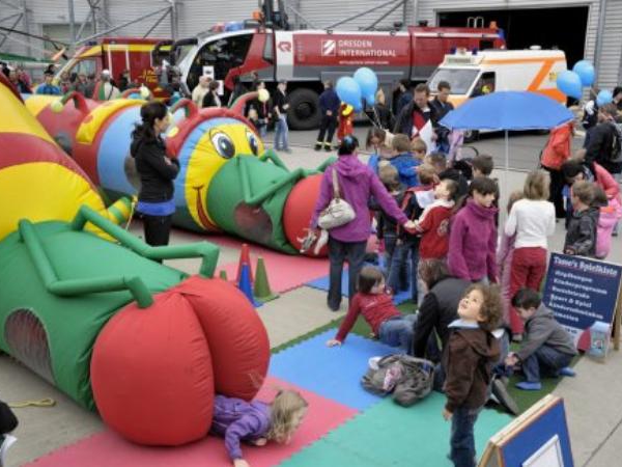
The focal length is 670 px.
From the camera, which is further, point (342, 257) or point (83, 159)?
point (83, 159)

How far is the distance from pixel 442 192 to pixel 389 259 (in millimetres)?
1551

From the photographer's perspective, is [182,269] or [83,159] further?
[83,159]

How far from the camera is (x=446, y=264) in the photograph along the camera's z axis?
19.1ft

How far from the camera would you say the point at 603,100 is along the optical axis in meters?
12.3

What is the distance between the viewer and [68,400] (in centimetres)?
518

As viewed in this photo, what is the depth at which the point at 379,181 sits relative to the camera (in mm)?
6996

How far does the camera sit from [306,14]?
29476 mm

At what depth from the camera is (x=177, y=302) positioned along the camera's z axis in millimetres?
4390

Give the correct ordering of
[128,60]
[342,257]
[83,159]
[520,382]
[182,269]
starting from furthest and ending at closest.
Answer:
[128,60] > [83,159] > [182,269] > [342,257] > [520,382]

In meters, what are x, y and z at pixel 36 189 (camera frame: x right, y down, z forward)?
(-2.37, -0.38, 5.86)

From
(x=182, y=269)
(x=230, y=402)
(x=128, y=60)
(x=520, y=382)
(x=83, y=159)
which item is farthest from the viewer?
(x=128, y=60)

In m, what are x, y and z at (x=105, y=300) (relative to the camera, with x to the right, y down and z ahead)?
(-1.42, 0.46, 4.66)

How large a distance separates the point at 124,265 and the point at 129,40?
76.4 ft

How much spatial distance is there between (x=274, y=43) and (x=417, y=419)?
16.9 metres

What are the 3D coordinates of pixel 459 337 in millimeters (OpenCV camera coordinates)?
(833, 583, 3709)

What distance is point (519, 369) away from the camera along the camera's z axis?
5.47 m

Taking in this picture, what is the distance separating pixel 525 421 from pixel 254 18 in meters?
20.7

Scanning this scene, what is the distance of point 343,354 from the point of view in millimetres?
5916

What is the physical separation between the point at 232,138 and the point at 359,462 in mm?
5800

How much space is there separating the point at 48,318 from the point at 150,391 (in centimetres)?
114

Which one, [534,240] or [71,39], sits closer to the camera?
[534,240]

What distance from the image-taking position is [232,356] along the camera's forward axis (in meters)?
4.43
